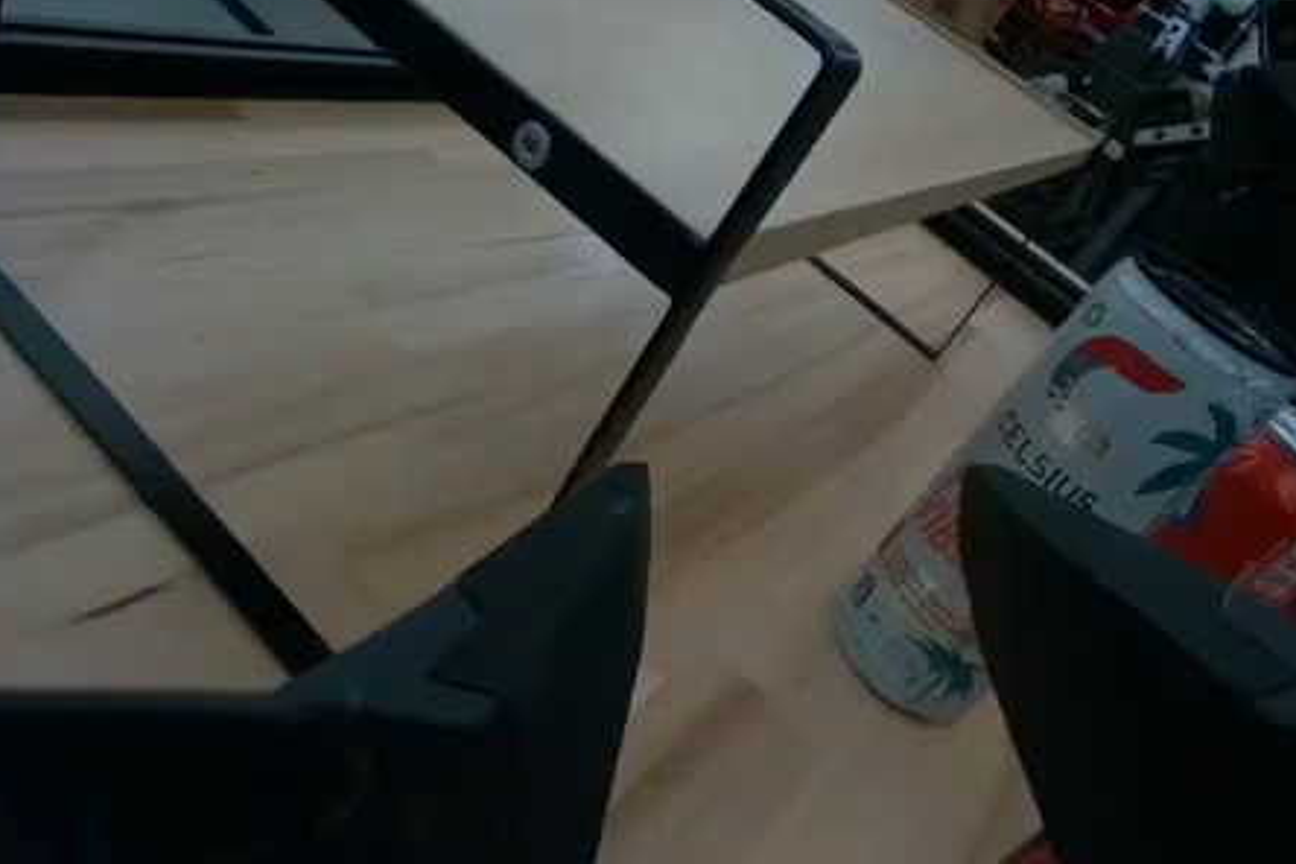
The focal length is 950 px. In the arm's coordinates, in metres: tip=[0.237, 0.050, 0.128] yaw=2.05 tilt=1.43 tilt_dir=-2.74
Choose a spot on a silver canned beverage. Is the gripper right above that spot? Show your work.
Silver canned beverage: at (1163, 378)
Spot straight below the gripper: below the image
Gap right in the image ≈ 0.114 m
Gap up in the image ≈ 0.119 m
Image right, in the arm's axes = (cos(yaw), sin(yaw)) = (cos(2.05), sin(2.05)) = (-0.461, 0.887)
Image up, in the arm's axes = (-sin(yaw), cos(yaw)) = (-0.887, -0.461)
Move = gap right × image right + gap up × image up = 0.114 × (-0.461, 0.887) + 0.119 × (-0.887, -0.461) = (-0.158, 0.046) m
Goal = tip + move = (0.237, 0.050) + (-0.158, 0.046) = (0.079, 0.096) m
Distance to move = √((-0.158)² + 0.046²) = 0.165 m
Lined up (within 0.02 m)? 0.165 ≥ 0.02, so no
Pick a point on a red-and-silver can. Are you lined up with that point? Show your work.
Red-and-silver can: at (1274, 523)
Spot straight below the gripper: below the image
Gap right in the image ≈ 0.220 m
Gap up in the image ≈ 0.163 m
Image right, in the arm's axes = (cos(yaw), sin(yaw)) = (cos(2.05), sin(2.05)) = (-0.461, 0.887)
Image up, in the arm's axes = (-sin(yaw), cos(yaw)) = (-0.887, -0.461)
Move = gap right × image right + gap up × image up = 0.220 × (-0.461, 0.887) + 0.163 × (-0.887, -0.461) = (-0.246, 0.120) m
Goal = tip + move = (0.237, 0.050) + (-0.246, 0.120) = (-0.009, 0.170) m
Distance to move = √((-0.246)² + 0.120²) = 0.274 m
Lined up (within 0.02 m)? 0.274 ≥ 0.02, so no
